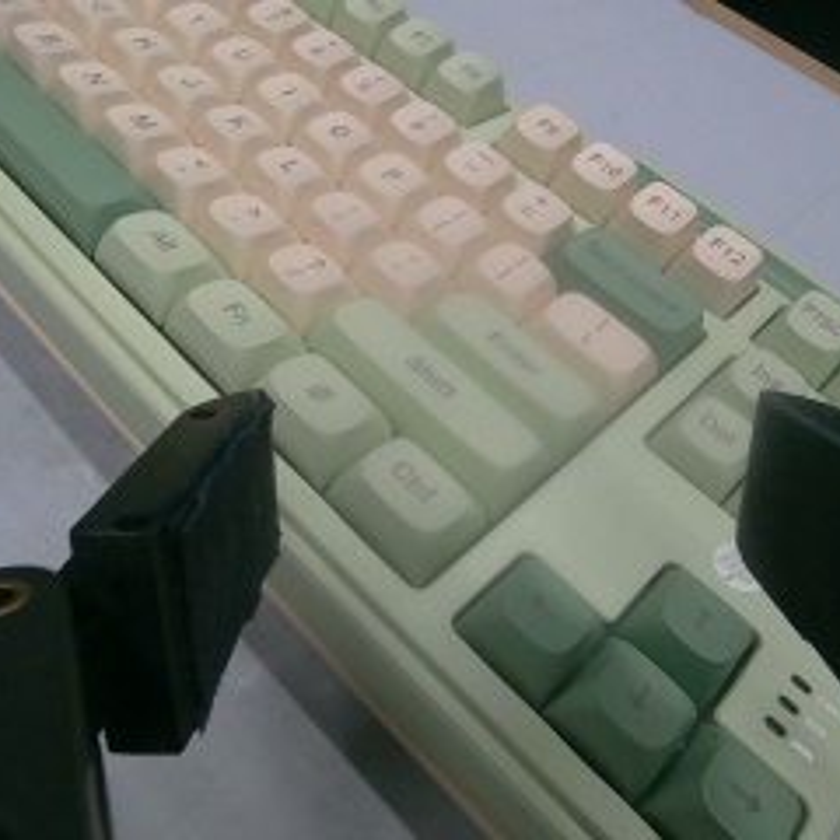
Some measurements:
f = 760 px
Operator: What's the minimum gripper opening that fits around the Ctrl key seen at (397,498)?
Robot: Maybe 21 mm.
Operator: What's the z-distance of the green space bar seen at (47,152) from the camera?
Robot: Approximately 157 mm.
Operator: Distance between the Ctrl key seen at (397,498) and the keyboard seen at (257,187) please
Robot: approx 86 mm
